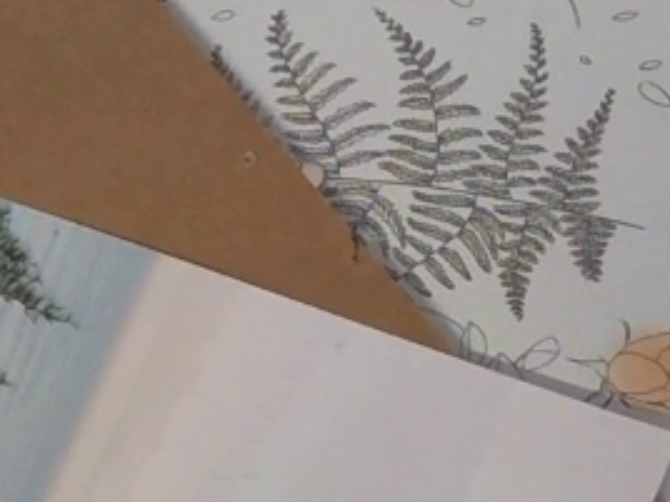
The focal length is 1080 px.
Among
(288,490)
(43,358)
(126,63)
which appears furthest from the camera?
(126,63)

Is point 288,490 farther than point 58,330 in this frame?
No

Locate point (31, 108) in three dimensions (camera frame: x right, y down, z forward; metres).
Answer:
(-0.088, -0.041, 0.317)

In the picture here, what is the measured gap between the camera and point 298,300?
0.267 m

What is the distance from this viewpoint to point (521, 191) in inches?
10.41

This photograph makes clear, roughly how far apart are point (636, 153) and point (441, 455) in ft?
0.281

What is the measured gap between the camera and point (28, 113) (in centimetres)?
31.6

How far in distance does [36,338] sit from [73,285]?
0.056ft

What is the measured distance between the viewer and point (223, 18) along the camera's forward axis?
0.312 meters

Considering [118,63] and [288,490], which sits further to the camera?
[118,63]

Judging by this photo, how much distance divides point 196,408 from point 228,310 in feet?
0.086

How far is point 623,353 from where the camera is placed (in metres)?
0.241

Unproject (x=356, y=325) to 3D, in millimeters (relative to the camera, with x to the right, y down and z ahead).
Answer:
(5, 19, 260)

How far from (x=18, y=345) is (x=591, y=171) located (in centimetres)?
15.4

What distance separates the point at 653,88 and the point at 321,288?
0.093 meters

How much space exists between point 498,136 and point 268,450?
96 mm

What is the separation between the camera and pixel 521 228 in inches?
10.25

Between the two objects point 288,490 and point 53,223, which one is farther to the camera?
point 53,223

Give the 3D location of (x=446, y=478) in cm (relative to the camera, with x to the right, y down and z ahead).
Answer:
(2.5, 5.1, 23.9)

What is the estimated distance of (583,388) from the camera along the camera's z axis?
0.241 metres

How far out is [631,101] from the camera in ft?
0.871

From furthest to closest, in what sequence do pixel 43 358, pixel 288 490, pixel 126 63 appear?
pixel 126 63 > pixel 43 358 > pixel 288 490

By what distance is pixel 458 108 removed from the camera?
27.8cm
